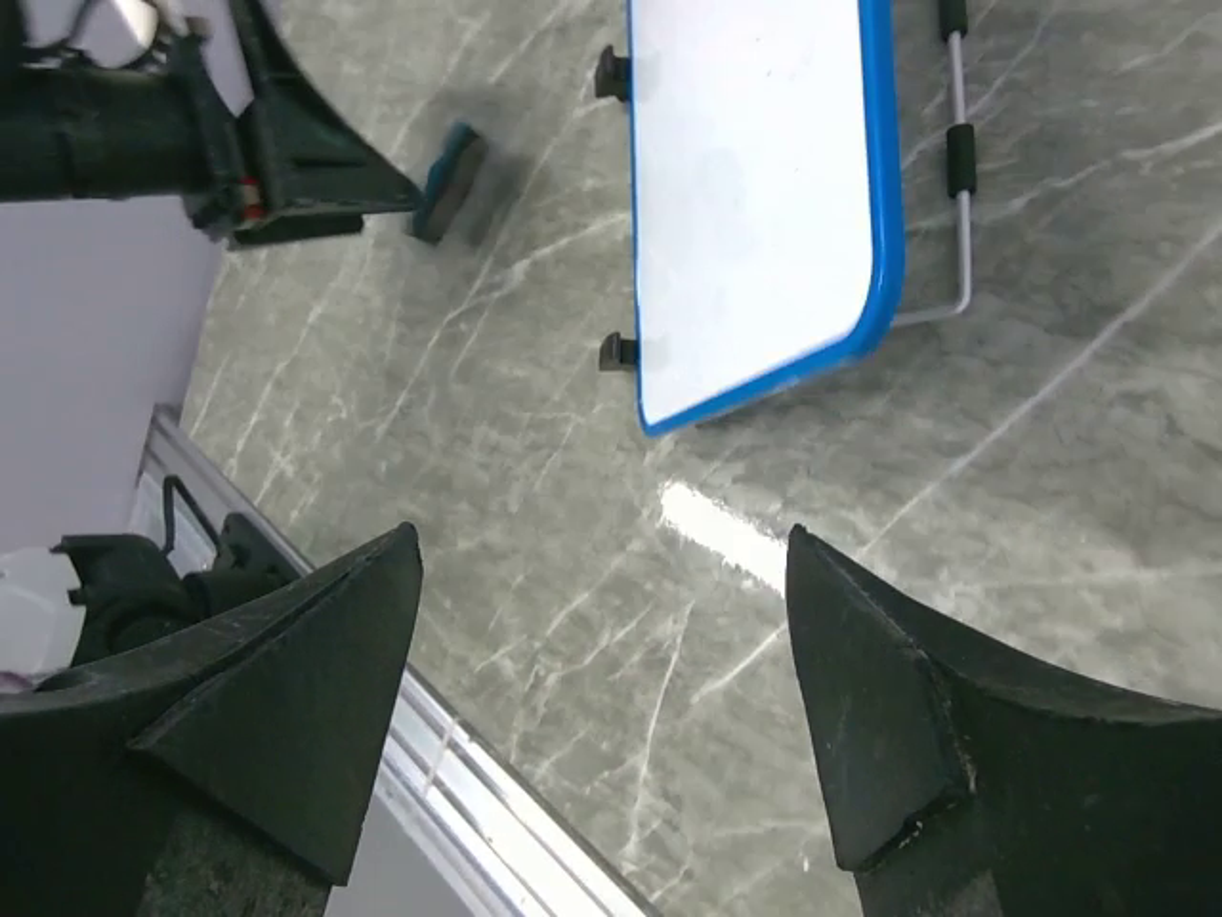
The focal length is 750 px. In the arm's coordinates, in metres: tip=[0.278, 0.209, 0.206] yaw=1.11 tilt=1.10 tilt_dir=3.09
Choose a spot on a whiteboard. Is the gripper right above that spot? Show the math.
Whiteboard: pixel (766, 132)
Where the gripper would land: (916, 531)
Error right in the image: about -0.003 m
Error up in the image: about 0.119 m
Image right, in the arm's axes = (cos(yaw), sin(yaw)) = (cos(1.11), sin(1.11)) = (0.445, 0.896)
Image up, in the arm's axes = (-sin(yaw), cos(yaw)) = (-0.896, 0.445)
Move = error right * image right + error up * image up = -0.003 * (0.445, 0.896) + 0.119 * (-0.896, 0.445) = (-0.108, 0.050) m
Target = tip + move = (0.278, 0.209) + (-0.108, 0.050) = (0.170, 0.259) m
Length of the move = sqrt((-0.108)^2 + 0.050^2) = 0.119 m
Lined up (within 0.02 m)? 0.119 >= 0.02, so no
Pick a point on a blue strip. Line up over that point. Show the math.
Blue strip: pixel (863, 339)
Where the gripper would land: (916, 531)
Error right in the image: about 0.035 m (measured in the arm's xy plane; from this camera angle, the point appears left of the landing spot)
Error up in the image: about 0.046 m
Image right, in the arm's axes = (cos(yaw), sin(yaw)) = (cos(1.11), sin(1.11)) = (0.445, 0.896)
Image up, in the arm's axes = (-sin(yaw), cos(yaw)) = (-0.896, 0.445)
Move = error right * image right + error up * image up = 0.035 * (0.445, 0.896) + 0.046 * (-0.896, 0.445) = (-0.026, 0.052) m
Target = tip + move = (0.278, 0.209) + (-0.026, 0.052) = (0.252, 0.261) m
Length of the move = sqrt((-0.026)^2 + 0.052^2) = 0.058 m
Lined up before the move (within 0.02 m)? 0.058 >= 0.02, so no
